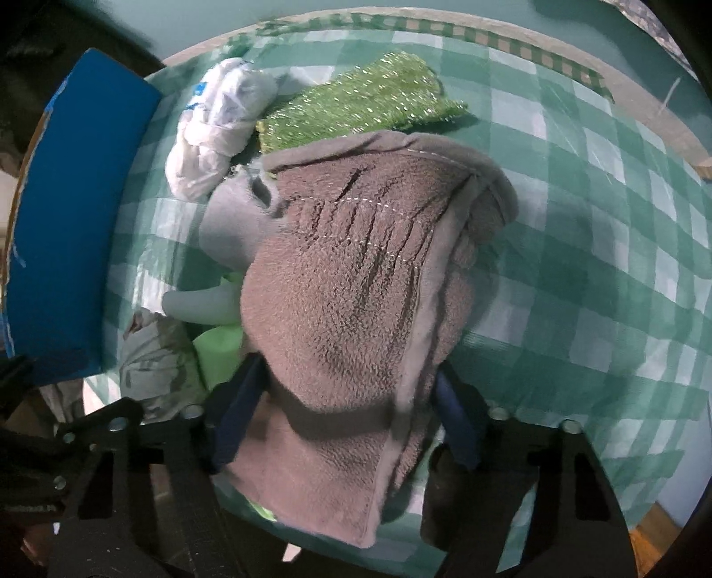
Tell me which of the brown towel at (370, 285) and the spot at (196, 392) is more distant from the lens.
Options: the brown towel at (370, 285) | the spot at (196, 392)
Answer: the spot at (196, 392)
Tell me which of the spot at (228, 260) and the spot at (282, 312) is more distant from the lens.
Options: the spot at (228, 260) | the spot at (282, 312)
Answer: the spot at (228, 260)
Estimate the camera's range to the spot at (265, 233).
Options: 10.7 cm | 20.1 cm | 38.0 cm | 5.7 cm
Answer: 10.7 cm
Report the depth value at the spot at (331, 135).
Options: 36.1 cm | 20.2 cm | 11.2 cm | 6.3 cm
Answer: 11.2 cm
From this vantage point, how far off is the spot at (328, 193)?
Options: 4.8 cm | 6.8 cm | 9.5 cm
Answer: 9.5 cm
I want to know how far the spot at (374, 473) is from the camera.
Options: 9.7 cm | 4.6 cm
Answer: 9.7 cm
